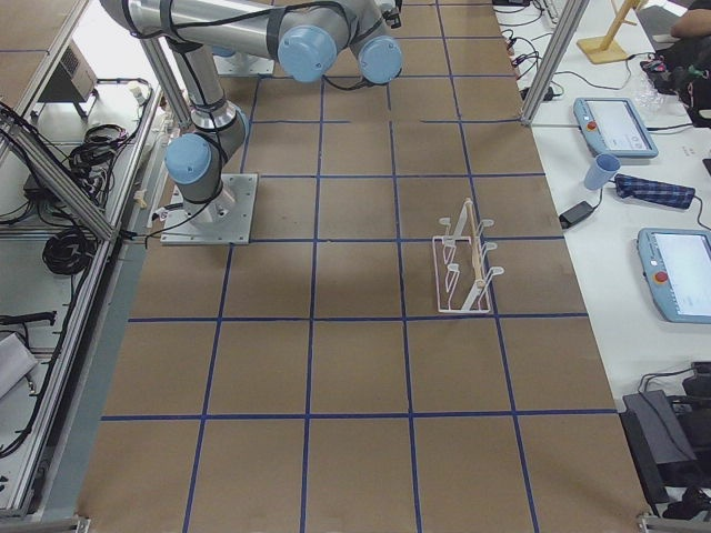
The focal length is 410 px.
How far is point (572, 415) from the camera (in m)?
0.94
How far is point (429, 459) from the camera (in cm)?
89.8
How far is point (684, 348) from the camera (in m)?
1.09
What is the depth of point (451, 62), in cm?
157.2
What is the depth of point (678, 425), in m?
0.91
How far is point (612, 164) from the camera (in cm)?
131.0
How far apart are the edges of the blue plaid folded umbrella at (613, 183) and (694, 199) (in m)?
0.24
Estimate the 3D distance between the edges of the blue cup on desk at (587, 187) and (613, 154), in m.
0.12
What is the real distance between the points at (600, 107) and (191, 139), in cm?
143.6
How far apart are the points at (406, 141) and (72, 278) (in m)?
1.60
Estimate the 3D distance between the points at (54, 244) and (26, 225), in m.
0.23
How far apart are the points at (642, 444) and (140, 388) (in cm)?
115.4
